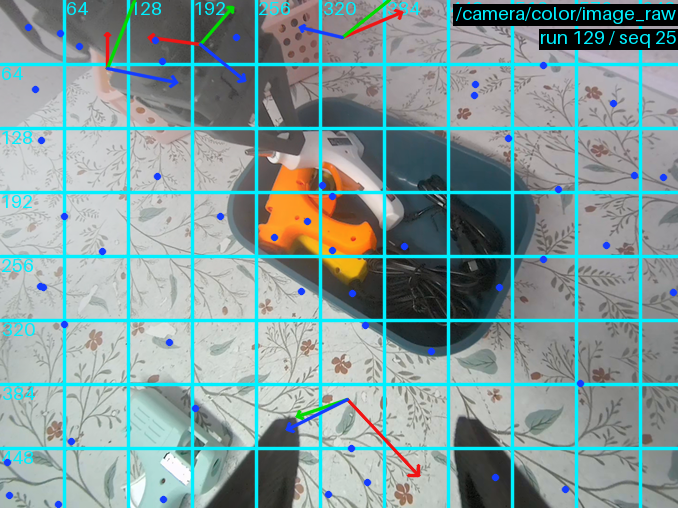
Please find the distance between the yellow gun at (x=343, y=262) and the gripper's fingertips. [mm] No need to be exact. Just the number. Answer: 210
